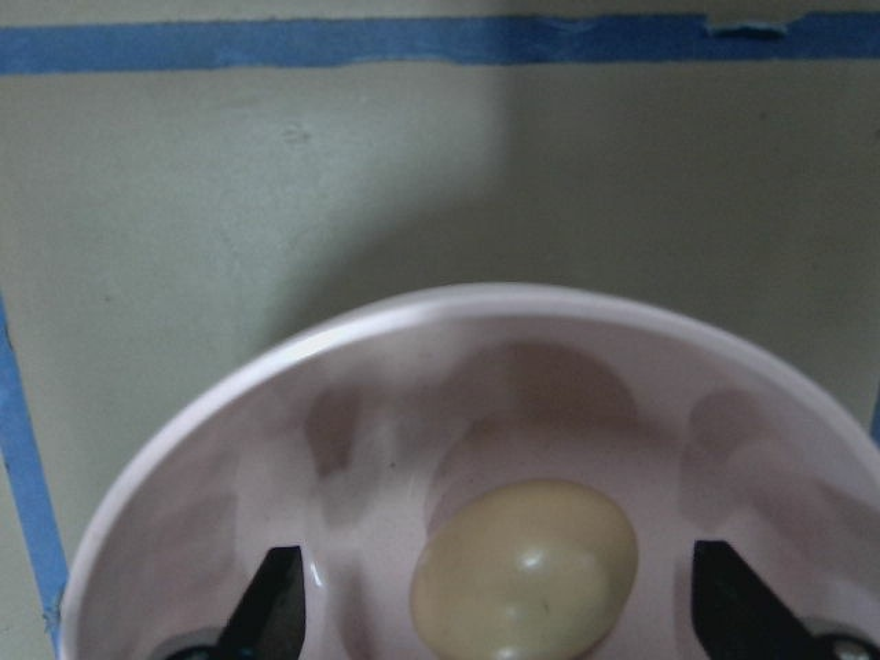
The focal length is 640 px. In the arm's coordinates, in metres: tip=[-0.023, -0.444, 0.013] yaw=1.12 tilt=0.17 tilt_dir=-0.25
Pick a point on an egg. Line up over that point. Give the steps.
Egg: pixel (524, 572)
Where the gripper would land: (493, 561)
Error right in the image ≈ 0.006 m
Error up in the image ≈ 0.006 m
Image right, in the arm's axes = (cos(yaw), sin(yaw)) = (cos(1.12), sin(1.12)) = (0.436, 0.900)
Image up, in the arm's axes = (-sin(yaw), cos(yaw)) = (-0.900, 0.436)
Move = error right × image right + error up × image up = 0.006 × (0.436, 0.900) + 0.006 × (-0.900, 0.436) = (-0.003, 0.008) m
Target = tip + move = (-0.023, -0.444) + (-0.003, 0.008) = (-0.026, -0.436) m
Length of the move = √((-0.003)² + 0.008²) = 0.009 m
Lined up to begin with (within 0.02 m)? 0.009 < 0.02, so yes
